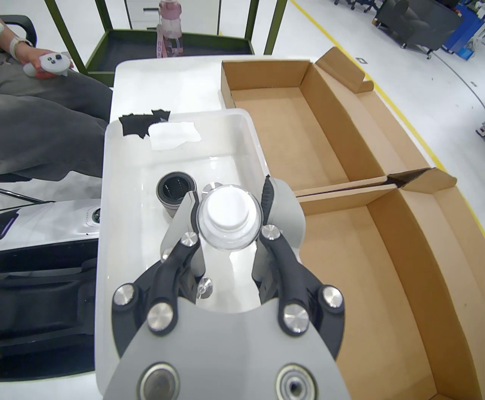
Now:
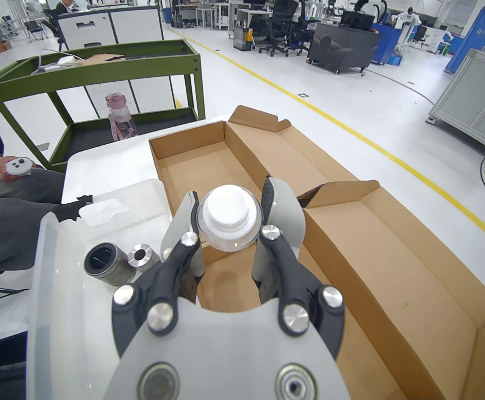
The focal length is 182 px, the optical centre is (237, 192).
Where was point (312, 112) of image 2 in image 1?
hidden
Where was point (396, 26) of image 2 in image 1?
[478, 16]
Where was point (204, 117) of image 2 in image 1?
[270, 53]
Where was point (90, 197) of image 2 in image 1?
[167, 113]
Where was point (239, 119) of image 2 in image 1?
[326, 64]
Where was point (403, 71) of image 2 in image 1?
[470, 68]
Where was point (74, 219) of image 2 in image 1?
[141, 135]
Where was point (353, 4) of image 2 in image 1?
out of view
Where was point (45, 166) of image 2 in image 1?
[81, 72]
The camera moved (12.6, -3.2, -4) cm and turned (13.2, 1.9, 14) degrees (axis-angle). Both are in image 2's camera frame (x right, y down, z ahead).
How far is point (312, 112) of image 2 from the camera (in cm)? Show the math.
Match in image 1: hidden, so can't triangulate
Depth ≈ 196.7 cm
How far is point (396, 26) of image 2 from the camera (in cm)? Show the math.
Match in image 1: (478, 16)
Lens distortion: too large to triangulate
Depth ≈ 298.4 cm
